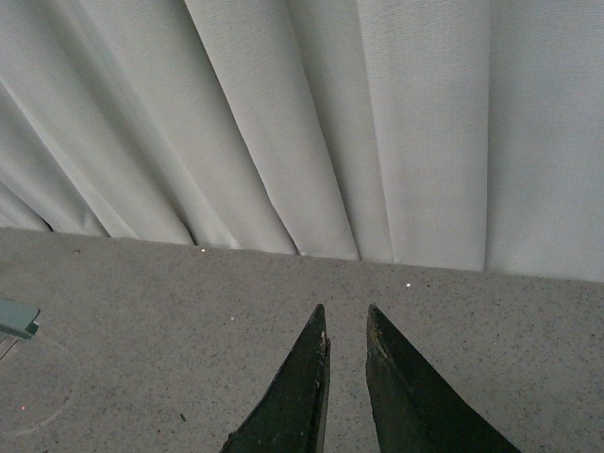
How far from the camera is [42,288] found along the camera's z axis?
2.055 ft

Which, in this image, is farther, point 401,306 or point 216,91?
point 401,306

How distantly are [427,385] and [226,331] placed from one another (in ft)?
1.35

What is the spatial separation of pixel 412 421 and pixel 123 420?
0.44 m

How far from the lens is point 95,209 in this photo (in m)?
0.62

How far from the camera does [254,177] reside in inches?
16.57

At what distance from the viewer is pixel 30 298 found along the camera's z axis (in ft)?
2.03

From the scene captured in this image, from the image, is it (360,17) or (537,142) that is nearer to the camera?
(360,17)

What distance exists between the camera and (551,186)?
0.32 meters

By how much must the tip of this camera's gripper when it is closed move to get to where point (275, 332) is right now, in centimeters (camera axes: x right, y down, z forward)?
(-4.0, 9.4, 33.0)

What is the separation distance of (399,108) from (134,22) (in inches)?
9.19

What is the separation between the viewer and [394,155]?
1.043 feet

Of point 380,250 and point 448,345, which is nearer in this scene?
point 448,345

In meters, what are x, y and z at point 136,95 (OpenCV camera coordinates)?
(-0.180, -0.147, 0.404)

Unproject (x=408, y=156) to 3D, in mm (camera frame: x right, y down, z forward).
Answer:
(88, -63, 315)

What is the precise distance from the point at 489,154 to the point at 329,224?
17.7cm

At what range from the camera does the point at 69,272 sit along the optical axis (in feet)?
2.09

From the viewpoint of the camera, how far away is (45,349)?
0.52 m

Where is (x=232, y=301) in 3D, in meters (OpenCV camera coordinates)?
(-0.090, 0.090, 0.483)

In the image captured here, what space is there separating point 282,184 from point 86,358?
355 mm

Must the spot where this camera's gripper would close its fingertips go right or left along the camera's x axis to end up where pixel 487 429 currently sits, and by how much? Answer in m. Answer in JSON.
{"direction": "right", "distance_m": 0.022}

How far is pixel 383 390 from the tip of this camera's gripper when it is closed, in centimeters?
2.6

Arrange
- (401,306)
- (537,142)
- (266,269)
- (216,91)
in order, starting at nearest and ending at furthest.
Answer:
(537,142) < (216,91) < (401,306) < (266,269)

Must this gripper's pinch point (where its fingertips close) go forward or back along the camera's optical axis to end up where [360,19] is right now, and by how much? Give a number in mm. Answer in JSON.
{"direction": "forward", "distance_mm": 140}

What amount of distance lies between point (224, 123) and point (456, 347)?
315mm

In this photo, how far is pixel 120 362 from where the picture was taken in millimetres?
467

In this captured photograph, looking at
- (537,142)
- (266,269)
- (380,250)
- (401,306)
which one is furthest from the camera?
(266,269)
